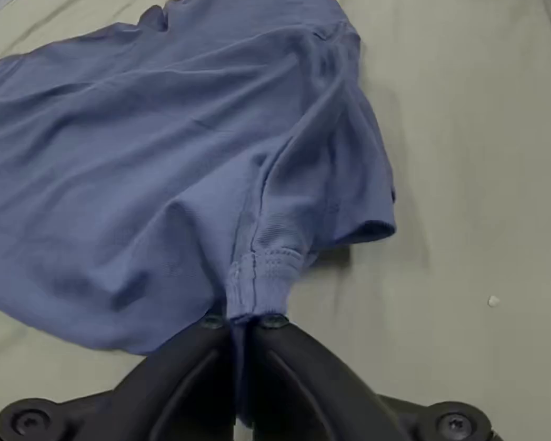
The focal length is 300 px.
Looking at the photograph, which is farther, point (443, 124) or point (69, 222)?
point (443, 124)

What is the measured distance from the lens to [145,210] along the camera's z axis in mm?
138

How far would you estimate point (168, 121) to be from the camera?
0.17m

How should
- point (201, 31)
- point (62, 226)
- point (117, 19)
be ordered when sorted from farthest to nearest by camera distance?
point (117, 19) → point (201, 31) → point (62, 226)

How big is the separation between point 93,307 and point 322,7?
0.977 feet

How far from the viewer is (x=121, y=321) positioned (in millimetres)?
125

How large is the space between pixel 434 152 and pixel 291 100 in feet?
0.30

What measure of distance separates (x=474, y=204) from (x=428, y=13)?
0.23 meters

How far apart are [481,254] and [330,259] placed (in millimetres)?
81

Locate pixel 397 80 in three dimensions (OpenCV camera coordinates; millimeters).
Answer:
(89, -96, 185)

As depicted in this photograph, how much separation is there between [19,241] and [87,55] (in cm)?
20.4

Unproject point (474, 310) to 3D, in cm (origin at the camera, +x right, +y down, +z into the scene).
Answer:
(9.4, 4.5, 11.9)

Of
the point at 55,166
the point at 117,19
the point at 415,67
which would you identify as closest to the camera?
the point at 55,166

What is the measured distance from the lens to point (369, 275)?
0.429 ft

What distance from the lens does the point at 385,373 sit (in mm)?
111

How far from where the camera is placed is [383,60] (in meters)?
0.20

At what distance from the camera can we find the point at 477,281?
0.12m

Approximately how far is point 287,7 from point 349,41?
93mm

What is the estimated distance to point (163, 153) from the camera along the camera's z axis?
15.7 cm

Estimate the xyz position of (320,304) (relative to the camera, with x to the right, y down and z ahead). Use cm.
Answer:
(2.0, 3.7, 12.7)

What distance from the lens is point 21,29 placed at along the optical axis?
33.5cm

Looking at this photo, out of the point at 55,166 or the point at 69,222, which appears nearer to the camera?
the point at 69,222

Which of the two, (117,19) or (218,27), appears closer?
(218,27)
